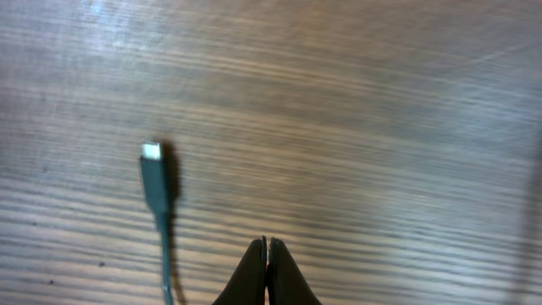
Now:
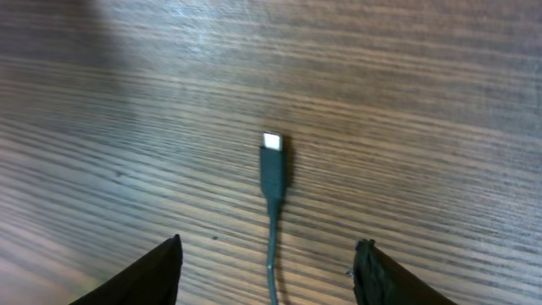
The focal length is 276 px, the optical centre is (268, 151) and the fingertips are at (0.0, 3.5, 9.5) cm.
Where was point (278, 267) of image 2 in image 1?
[176, 287]
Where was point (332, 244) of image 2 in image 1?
[226, 254]
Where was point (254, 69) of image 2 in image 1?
[121, 78]
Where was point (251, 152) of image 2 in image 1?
[131, 166]
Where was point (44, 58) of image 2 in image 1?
out of view
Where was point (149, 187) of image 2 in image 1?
[14, 215]
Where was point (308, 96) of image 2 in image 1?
[181, 104]
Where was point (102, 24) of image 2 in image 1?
out of view
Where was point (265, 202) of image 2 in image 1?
[153, 218]
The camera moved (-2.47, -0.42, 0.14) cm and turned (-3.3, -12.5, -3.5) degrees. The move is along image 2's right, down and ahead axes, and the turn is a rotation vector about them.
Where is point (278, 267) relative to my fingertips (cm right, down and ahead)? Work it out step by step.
In image 1: (176, 287)
Lens distortion: small
With the camera's turn undone = (176, 287) rotated by (3.3, 12.5, 3.5) degrees = (234, 258)
Shift in x = 234 - 278 = -44 px
Pixels from centre = 234 - 268 = -34 px
Depth = (focal length × move right - pixels from centre × move ahead) / shift = (276 × (-2.47) - (-34) × 0.14) / (-44) = (-681.72 - (-4.76)) / (-44) = -676.96 / (-44) = 15.4 cm
Right of the camera = (x - centre x) × depth / focal length = (278 - 268) × 15.4 / 276 = 0.6 cm
Down from the camera = (y - centre y) × depth / focal length = (267 - 151) × 15.4 / 276 = 6.5 cm
Offset = (right, down, depth) - fingertips = (0.6, 6.5, 15.4) - (0.0, 3.5, 9.5) = (0.6, 3.0, 5.9) cm
Between the fingers? no
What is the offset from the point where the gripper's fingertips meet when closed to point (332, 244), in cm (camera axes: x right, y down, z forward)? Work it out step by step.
In image 1: (226, 254)
Lens distortion: small
With the camera's turn undone = (226, 254) rotated by (3.3, 12.5, 3.5) degrees = (281, 234)
Shift in x = 281 - 332 = -51 px
Pixels from centre = 281 - 268 = 13 px
Depth = (focal length × move right - pixels from centre × move ahead) / shift = (276 × (-2.47) - 13 × 0.14) / (-51) = (-681.72 - 1.82) / (-51) = -683.54 / (-51) = 13.4 cm
Right of the camera = (x - centre x) × depth / focal length = (332 - 268) × 13.4 / 276 = 3.1 cm
Down from the camera = (y - centre y) × depth / focal length = (244 - 151) × 13.4 / 276 = 4.5 cm
Offset = (right, down, depth) - fingertips = (3.1, 4.5, 13.4) - (0.0, 3.5, 9.5) = (3.1, 1.0, 3.9) cm
Between the fingers? no
